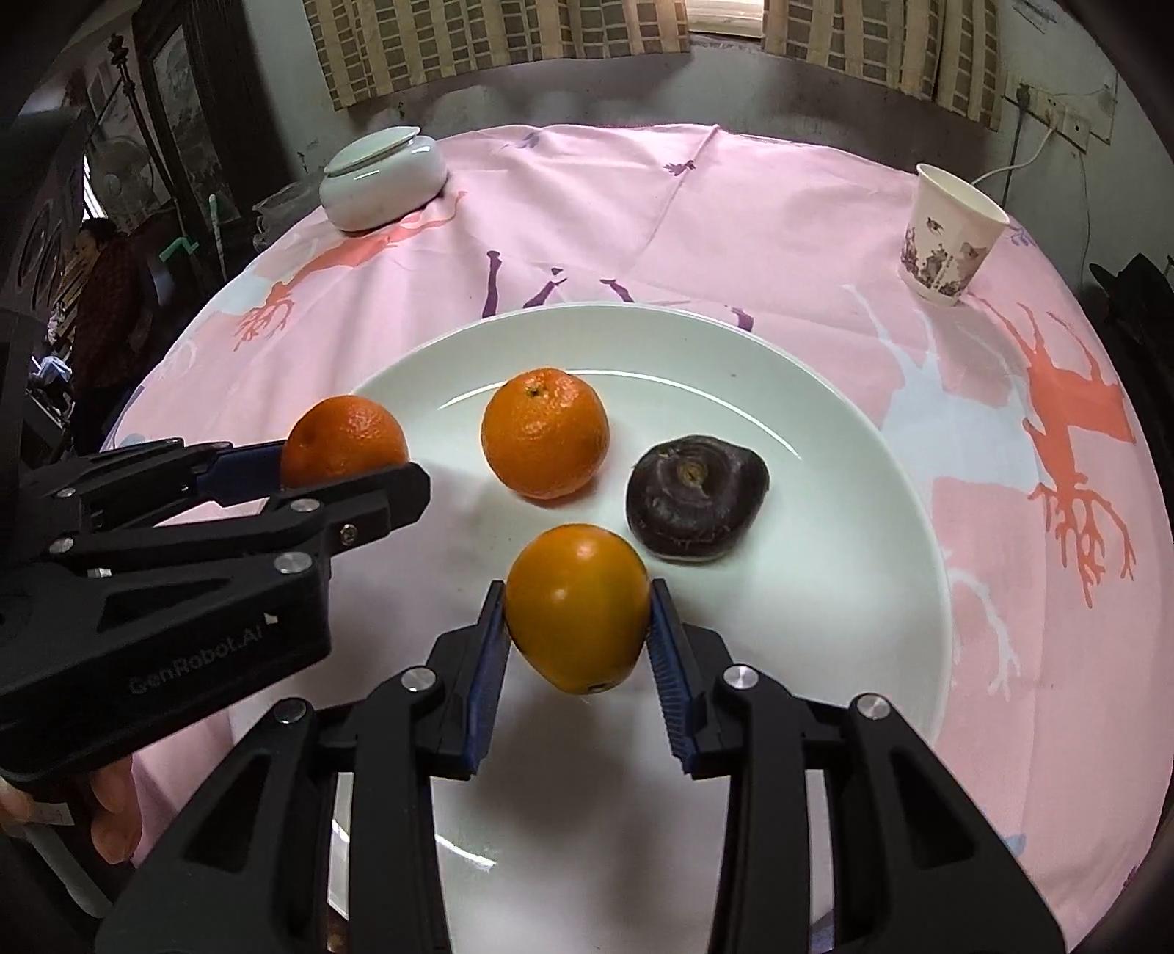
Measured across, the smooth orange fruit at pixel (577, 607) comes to 3.6cm.
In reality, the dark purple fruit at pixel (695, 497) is 4.4cm wide.
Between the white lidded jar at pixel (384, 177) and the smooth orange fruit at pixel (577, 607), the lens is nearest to the smooth orange fruit.
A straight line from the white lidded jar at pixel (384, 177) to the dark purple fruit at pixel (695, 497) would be 41.4cm long.
